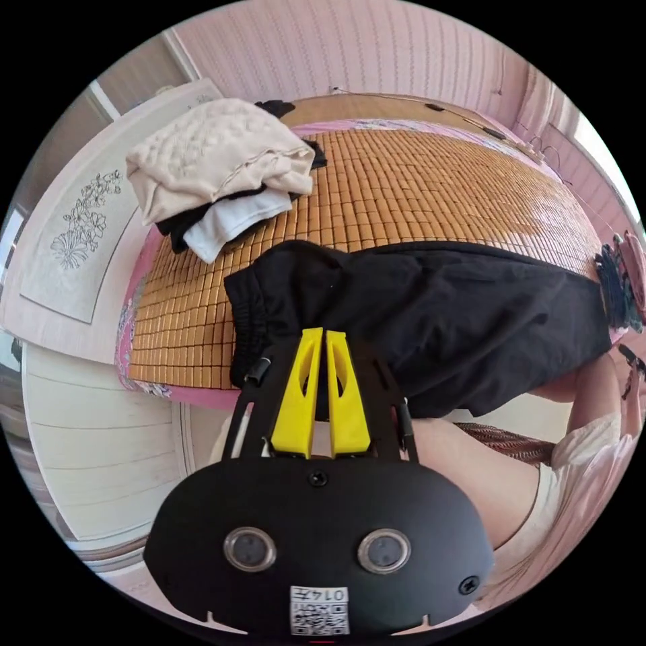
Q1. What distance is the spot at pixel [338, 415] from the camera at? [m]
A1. The camera is 0.070 m from the spot at pixel [338, 415].

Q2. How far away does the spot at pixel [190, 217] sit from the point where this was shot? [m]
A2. 0.229 m.

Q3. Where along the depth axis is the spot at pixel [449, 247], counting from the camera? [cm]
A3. The spot at pixel [449, 247] sits about 27.4 cm away.

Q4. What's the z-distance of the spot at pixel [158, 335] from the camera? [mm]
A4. Close to 359 mm.

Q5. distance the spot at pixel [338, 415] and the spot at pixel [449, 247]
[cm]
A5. About 34.8 cm, straight-line.

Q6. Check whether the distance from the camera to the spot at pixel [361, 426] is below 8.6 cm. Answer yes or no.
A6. yes

